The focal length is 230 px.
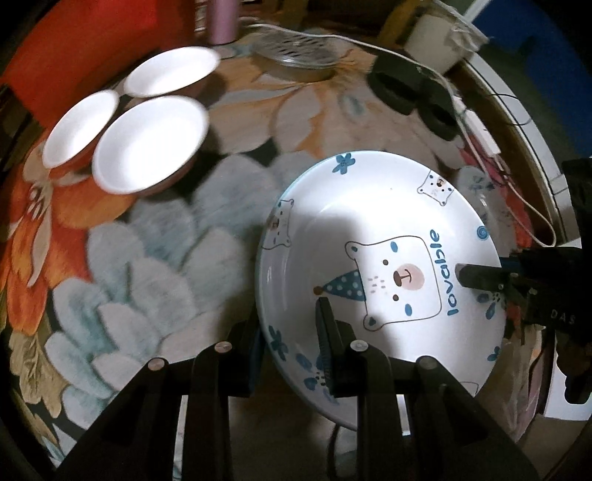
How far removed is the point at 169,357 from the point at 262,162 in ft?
0.668

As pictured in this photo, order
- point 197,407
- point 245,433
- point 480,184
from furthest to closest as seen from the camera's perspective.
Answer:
point 480,184 → point 245,433 → point 197,407

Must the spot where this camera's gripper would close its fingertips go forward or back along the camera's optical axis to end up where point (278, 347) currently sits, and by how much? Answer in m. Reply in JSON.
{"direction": "back", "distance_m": 0.033}

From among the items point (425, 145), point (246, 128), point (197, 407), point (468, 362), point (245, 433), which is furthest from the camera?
point (425, 145)

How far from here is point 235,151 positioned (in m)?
0.217

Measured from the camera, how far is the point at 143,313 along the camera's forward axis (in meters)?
0.158

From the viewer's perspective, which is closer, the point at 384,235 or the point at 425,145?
the point at 384,235

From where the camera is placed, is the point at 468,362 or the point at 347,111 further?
the point at 347,111

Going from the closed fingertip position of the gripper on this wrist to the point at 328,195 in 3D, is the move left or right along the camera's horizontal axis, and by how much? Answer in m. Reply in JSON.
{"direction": "right", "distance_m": 0.022}

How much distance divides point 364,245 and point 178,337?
164 millimetres

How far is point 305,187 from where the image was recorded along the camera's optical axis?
5.23 inches

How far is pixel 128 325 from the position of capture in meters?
0.151

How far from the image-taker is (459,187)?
0.228 metres

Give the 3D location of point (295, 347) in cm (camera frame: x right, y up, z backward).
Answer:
(0.0, -5.2, -11.1)

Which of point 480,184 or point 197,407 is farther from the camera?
point 480,184

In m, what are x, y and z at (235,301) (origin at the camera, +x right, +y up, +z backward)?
(-0.050, -0.046, -0.181)

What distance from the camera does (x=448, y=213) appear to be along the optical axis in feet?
0.521

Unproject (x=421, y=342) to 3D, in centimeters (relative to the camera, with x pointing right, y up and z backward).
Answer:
(9.0, -6.9, -13.5)

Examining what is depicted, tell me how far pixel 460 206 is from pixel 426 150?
0.202m

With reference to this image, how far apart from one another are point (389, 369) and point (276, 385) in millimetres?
138

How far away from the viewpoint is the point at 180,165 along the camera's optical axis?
14.8cm

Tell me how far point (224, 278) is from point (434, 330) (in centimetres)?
17.3

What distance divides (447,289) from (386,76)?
35.7cm

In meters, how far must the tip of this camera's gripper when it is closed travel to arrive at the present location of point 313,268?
0.025

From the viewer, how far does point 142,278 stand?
16.5cm

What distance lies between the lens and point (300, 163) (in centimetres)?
23.0

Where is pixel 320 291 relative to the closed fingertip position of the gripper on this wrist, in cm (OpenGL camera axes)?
(1.6, 0.8, -0.4)
